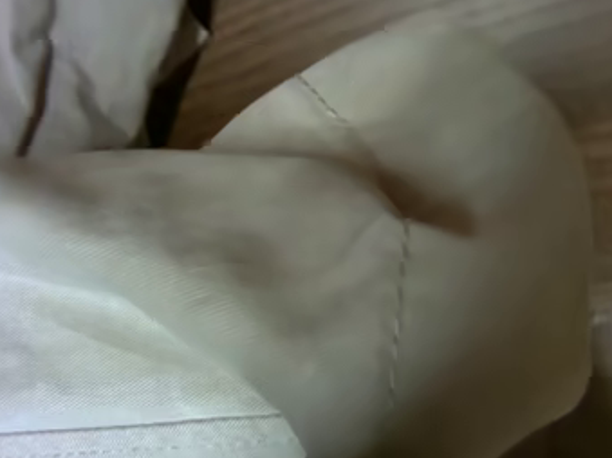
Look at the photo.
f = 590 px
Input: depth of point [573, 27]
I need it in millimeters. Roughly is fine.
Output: Its depth is about 261 millimetres.
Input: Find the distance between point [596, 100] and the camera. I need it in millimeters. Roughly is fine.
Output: 266 millimetres, roughly.
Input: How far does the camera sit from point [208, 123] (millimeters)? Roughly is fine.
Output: Its depth is about 339 millimetres.
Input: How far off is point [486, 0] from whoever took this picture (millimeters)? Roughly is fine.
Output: I'd say 271 millimetres.
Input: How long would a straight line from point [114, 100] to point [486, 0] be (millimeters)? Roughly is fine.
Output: It comes to 213 millimetres.
